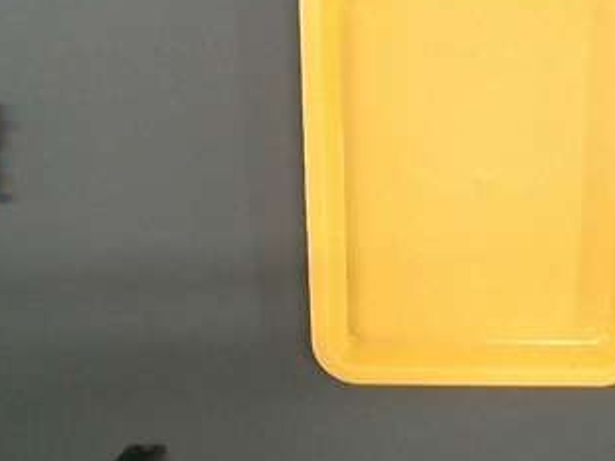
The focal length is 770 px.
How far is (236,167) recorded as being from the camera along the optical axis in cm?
61.7

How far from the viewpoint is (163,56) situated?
60.3cm

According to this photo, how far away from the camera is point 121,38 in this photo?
23.81 inches

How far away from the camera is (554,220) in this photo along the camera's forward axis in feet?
1.909

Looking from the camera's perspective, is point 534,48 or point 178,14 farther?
point 178,14

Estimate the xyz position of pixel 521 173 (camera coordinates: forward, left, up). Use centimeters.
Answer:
(57.6, -16.5, 4.4)

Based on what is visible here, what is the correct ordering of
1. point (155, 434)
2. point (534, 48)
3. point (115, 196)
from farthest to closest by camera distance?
point (155, 434) → point (115, 196) → point (534, 48)

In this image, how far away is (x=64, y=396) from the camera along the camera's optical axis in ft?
2.301

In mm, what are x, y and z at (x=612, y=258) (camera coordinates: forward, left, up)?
(583, -242, -23)

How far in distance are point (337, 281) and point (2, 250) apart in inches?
10.96

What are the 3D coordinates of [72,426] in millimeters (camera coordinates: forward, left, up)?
(709, 201, -169)

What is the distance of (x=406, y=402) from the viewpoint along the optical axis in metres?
0.650

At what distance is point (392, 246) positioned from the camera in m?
0.610

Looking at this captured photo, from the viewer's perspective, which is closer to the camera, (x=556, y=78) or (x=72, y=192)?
(x=556, y=78)

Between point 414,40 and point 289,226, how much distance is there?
6.97 inches

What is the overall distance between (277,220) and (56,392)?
0.253 m

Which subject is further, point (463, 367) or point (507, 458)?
point (507, 458)

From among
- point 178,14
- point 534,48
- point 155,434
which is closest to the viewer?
point 534,48

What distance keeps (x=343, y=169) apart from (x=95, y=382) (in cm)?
28.9

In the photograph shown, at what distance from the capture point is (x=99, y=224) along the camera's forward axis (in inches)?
25.63

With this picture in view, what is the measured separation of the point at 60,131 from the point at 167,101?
9.0 cm

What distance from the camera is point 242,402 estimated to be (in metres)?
0.676

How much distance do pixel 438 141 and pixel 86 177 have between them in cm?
28.2
